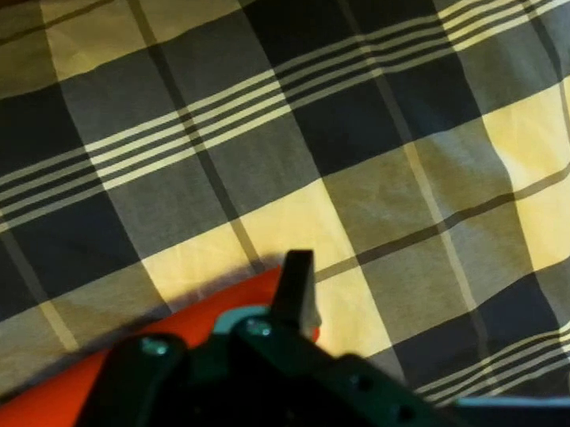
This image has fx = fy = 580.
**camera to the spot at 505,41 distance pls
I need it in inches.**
18.9 inches.

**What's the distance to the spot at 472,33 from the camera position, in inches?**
18.9 inches.

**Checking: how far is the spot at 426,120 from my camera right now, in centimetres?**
48.0 centimetres.

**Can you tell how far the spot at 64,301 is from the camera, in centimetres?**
47.9 centimetres.

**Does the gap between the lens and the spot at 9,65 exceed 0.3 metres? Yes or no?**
Yes.

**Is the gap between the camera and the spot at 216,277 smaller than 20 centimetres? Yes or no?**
No.

